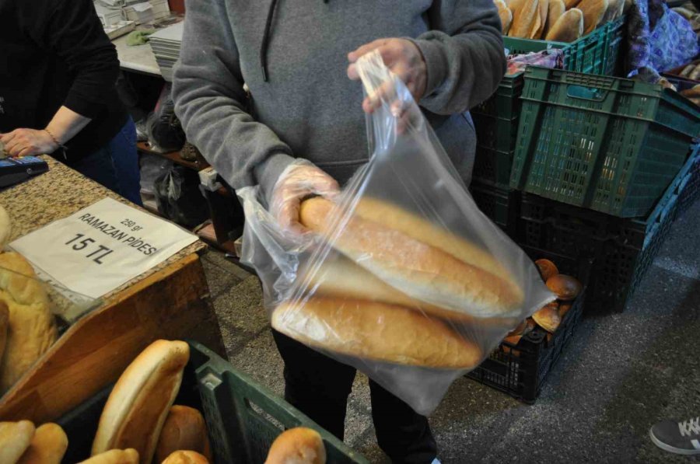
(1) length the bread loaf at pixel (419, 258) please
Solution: 11.7 inches
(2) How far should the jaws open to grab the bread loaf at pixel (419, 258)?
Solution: 3.6 inches
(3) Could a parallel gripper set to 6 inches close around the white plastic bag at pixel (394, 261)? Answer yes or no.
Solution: No
